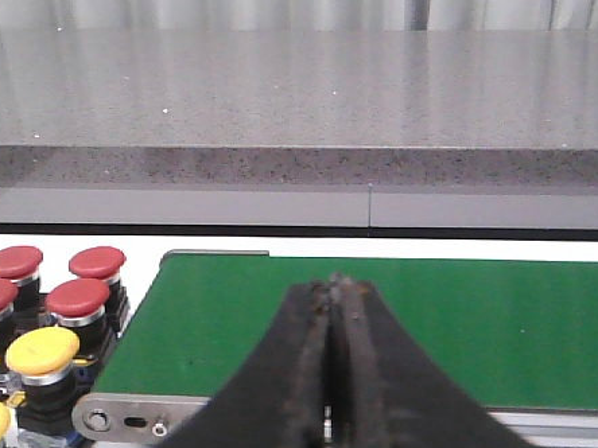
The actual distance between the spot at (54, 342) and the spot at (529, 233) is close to 0.456 metres.
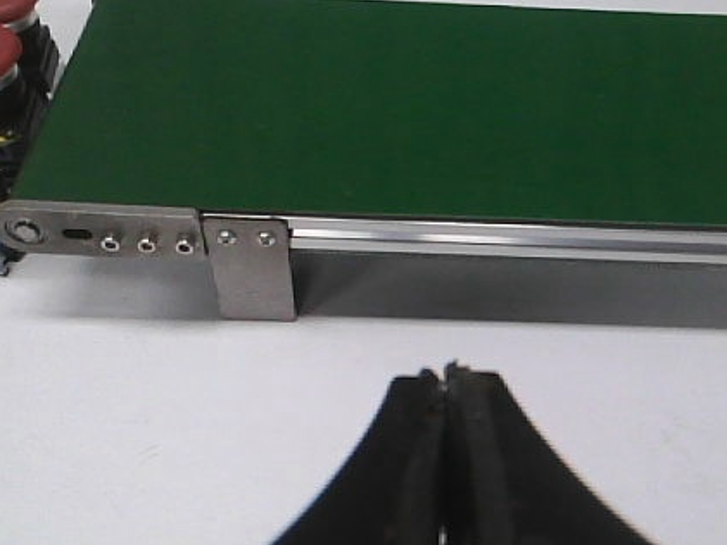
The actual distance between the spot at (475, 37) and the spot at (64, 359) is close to 0.244 metres.
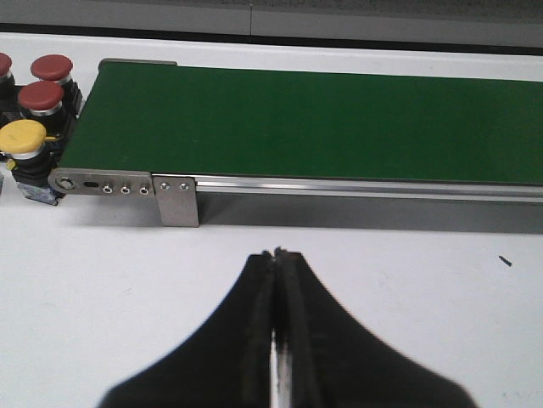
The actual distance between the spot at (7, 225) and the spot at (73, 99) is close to 0.142 metres.
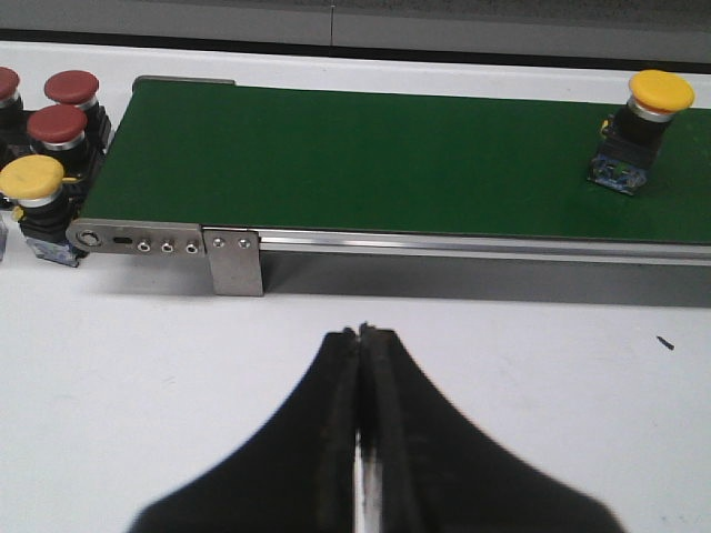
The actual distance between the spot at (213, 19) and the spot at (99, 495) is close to 0.463 metres.
